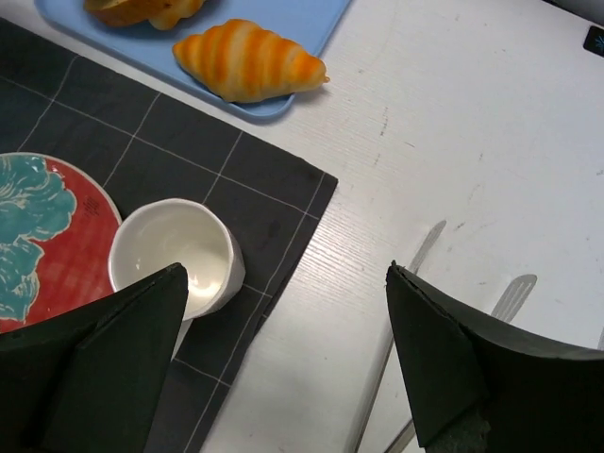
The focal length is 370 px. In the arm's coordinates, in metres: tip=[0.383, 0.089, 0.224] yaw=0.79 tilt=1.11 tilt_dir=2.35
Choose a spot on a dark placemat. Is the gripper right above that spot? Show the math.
Dark placemat: at (149, 148)
Going straight down, the gripper lands at: (289, 298)
Offset right in the image ~ -0.145 m
Offset up in the image ~ 0.146 m
Image right, in the arm's axes = (cos(yaw), sin(yaw)) = (cos(0.79), sin(0.79)) = (0.704, 0.710)
Image up, in the arm's axes = (-sin(yaw), cos(yaw)) = (-0.710, 0.704)
Move = offset right * image right + offset up * image up = -0.145 * (0.704, 0.710) + 0.146 * (-0.710, 0.704) = (-0.206, 0.000) m
Target = tip + move = (0.383, 0.089) + (-0.206, 0.000) = (0.177, 0.089) m
Distance to move = sqrt((-0.206)**2 + 0.000**2) = 0.206 m
Lined up (within 0.02 m)? 0.206 >= 0.02, so no
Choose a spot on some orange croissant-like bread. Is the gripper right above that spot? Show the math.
Orange croissant-like bread: at (242, 60)
Going straight down, the gripper lands at: (289, 298)
Offset right in the image ~ -0.049 m
Offset up in the image ~ 0.211 m
Image right, in the arm's axes = (cos(yaw), sin(yaw)) = (cos(0.79), sin(0.79)) = (0.704, 0.710)
Image up, in the arm's axes = (-sin(yaw), cos(yaw)) = (-0.710, 0.704)
Move = offset right * image right + offset up * image up = -0.049 * (0.704, 0.710) + 0.211 * (-0.710, 0.704) = (-0.184, 0.114) m
Target = tip + move = (0.383, 0.089) + (-0.184, 0.114) = (0.199, 0.203) m
Distance to move = sqrt((-0.184)**2 + 0.114**2) = 0.216 m
Lined up (within 0.02 m)? 0.216 >= 0.02, so no
